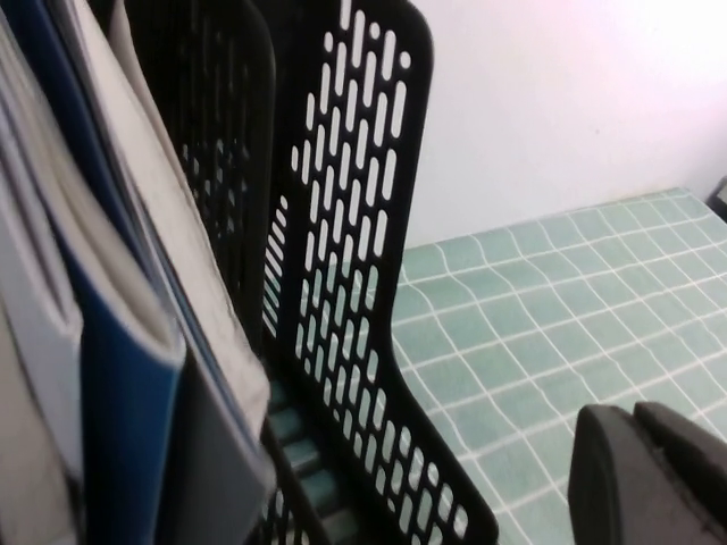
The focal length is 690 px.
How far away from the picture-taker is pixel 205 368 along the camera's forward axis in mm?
145

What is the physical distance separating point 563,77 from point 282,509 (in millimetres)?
461

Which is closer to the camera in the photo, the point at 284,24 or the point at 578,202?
the point at 284,24

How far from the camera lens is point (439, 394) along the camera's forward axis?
57.7 cm

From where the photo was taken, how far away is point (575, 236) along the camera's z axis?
0.833 metres

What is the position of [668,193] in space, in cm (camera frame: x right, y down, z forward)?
(43.3, -12.4, 100.3)

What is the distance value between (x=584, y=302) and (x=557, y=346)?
93 millimetres

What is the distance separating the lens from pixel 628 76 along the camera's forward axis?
708mm

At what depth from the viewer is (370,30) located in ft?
1.204

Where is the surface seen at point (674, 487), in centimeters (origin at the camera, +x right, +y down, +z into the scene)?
(3.8, 2.6, 8.6)

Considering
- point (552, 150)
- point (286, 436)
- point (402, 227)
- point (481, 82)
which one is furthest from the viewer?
point (552, 150)

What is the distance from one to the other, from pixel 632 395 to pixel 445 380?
0.194 meters

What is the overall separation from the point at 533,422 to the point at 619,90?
36.1 centimetres

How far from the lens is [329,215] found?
0.433 m

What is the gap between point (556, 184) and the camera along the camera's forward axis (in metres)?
0.782

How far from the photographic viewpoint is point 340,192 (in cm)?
41.9

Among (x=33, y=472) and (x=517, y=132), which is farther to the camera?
(x=517, y=132)

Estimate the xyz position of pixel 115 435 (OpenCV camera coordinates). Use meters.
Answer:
(-0.056, 0.035, 0.154)

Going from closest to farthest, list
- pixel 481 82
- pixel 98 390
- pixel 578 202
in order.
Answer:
pixel 98 390, pixel 481 82, pixel 578 202

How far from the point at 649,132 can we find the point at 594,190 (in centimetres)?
8.9

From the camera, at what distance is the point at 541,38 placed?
0.576m

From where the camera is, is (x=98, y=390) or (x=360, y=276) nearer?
(x=98, y=390)

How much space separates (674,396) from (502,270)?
0.673 feet
